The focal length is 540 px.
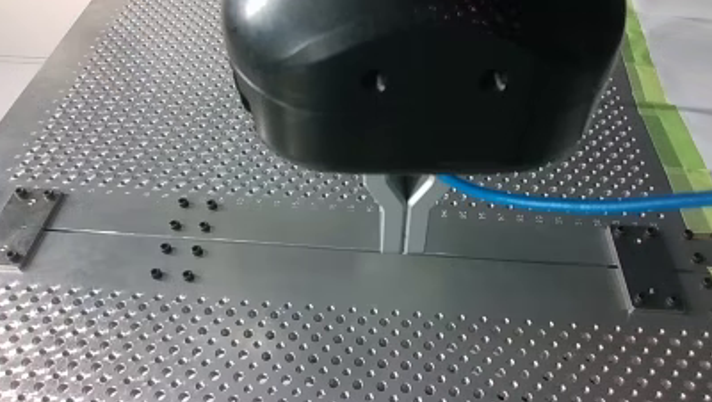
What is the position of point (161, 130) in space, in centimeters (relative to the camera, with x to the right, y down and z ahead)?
(-23.3, -8.4, 65.6)

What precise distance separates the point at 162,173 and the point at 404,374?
347 mm

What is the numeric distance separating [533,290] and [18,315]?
18.54 inches

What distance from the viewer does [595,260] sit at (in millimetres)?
535

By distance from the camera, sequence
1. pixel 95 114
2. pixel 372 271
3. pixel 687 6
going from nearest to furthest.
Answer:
pixel 372 271 < pixel 95 114 < pixel 687 6

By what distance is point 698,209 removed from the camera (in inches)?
22.88

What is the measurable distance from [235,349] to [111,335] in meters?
0.111

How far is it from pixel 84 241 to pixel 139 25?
39.8cm

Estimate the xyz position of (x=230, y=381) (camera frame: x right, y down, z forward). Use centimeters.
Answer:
(-10.4, 15.0, 44.8)

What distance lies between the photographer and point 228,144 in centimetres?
64.0

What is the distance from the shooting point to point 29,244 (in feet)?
1.752

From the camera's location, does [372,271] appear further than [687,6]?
No

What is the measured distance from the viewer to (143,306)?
1.636 ft

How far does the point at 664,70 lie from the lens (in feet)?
2.478

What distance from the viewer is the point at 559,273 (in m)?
0.525

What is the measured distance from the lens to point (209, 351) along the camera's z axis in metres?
0.466

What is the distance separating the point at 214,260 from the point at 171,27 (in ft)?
1.428

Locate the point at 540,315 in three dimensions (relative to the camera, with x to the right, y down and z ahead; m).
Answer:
(0.169, 0.105, 0.492)

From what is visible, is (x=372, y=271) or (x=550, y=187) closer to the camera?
(x=372, y=271)

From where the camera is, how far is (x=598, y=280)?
51.9 centimetres

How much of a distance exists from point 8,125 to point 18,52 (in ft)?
0.551

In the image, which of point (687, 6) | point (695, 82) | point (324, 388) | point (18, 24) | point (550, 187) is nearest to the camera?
point (324, 388)

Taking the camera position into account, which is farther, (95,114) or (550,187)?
(95,114)
